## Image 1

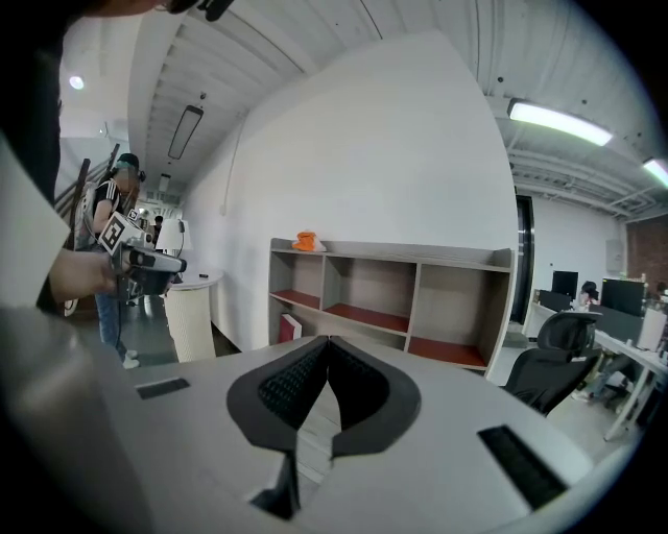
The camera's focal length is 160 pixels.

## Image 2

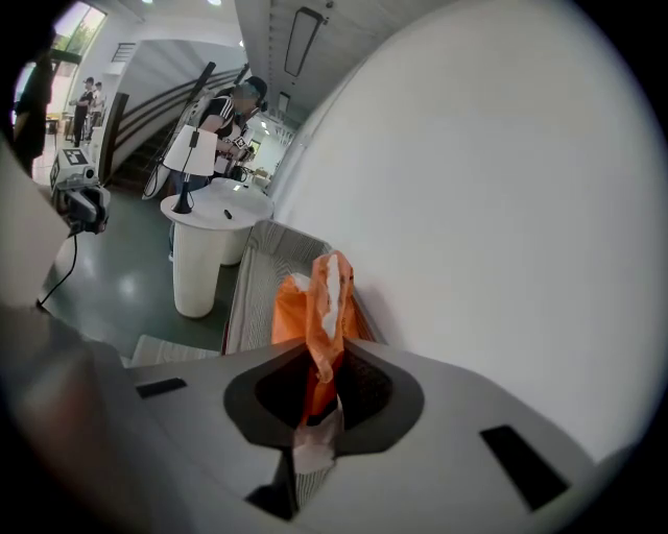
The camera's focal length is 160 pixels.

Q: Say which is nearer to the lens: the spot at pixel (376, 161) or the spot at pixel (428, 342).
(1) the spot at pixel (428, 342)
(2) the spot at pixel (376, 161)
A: (1) the spot at pixel (428, 342)
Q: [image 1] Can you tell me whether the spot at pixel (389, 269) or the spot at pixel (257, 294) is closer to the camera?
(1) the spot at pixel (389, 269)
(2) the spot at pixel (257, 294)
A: (1) the spot at pixel (389, 269)
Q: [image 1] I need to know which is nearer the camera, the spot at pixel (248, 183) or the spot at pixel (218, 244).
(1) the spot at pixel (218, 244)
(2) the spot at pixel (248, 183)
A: (2) the spot at pixel (248, 183)
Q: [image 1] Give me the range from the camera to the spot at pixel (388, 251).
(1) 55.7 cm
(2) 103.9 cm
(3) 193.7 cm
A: (1) 55.7 cm
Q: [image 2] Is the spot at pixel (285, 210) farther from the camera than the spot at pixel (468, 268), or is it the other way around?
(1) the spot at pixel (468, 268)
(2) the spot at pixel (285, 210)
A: (2) the spot at pixel (285, 210)
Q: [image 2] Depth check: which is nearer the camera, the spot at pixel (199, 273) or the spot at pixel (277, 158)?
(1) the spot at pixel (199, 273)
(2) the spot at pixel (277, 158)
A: (1) the spot at pixel (199, 273)
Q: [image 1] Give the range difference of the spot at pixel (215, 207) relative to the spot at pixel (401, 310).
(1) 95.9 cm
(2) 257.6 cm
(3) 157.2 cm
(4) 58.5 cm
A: (1) 95.9 cm
